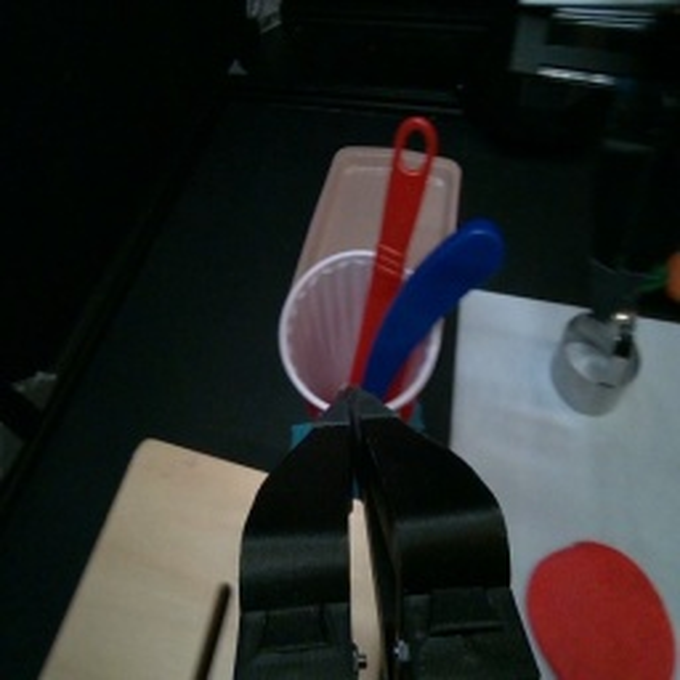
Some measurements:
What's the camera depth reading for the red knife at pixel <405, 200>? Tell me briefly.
Roughly 0.273m.

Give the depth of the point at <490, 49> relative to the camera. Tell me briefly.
Maybe 0.573m.

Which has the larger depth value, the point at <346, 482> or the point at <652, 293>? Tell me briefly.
Probably the point at <652, 293>.

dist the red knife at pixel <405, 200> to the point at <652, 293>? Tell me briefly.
Close to 0.288m.

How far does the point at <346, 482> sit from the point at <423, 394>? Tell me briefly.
Roughly 0.290m in a straight line.

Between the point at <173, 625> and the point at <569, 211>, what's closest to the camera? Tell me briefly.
The point at <173, 625>, I think.

